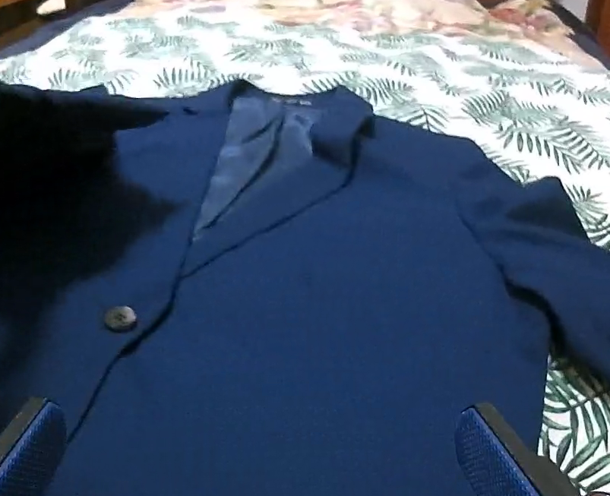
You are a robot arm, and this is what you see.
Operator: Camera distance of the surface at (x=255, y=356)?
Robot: Approximately 234 millimetres
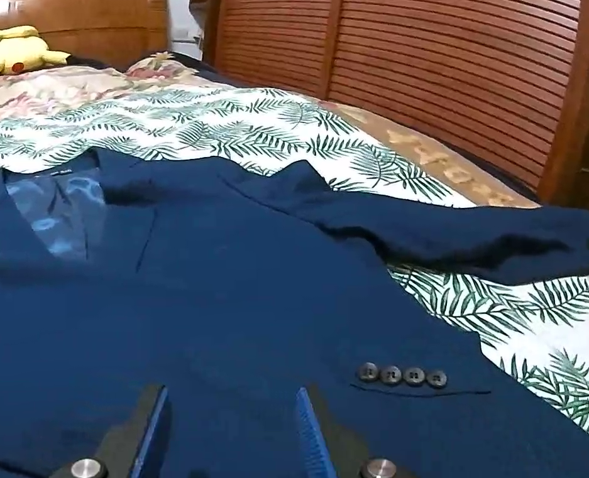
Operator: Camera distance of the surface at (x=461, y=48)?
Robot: Approximately 743 millimetres
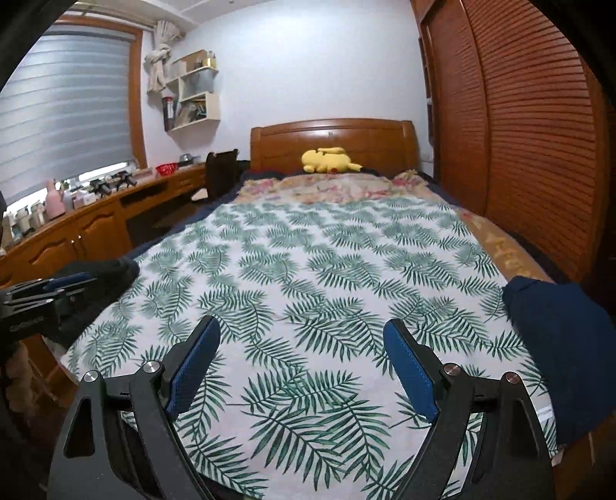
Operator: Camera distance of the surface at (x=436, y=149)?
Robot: Approximately 1417 millimetres
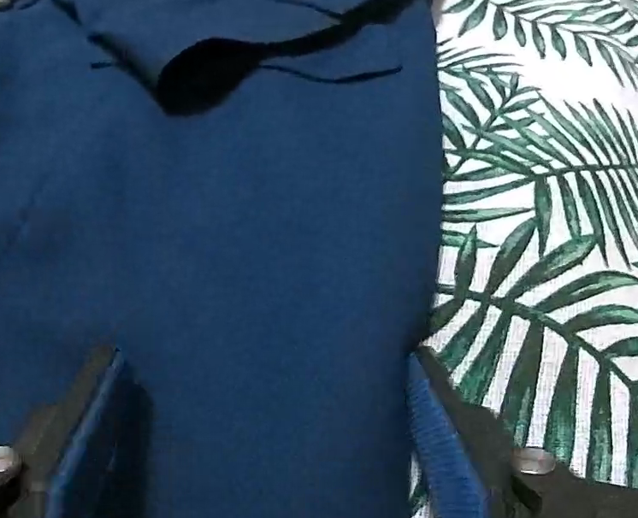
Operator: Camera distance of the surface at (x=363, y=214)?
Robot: Approximately 138 millimetres
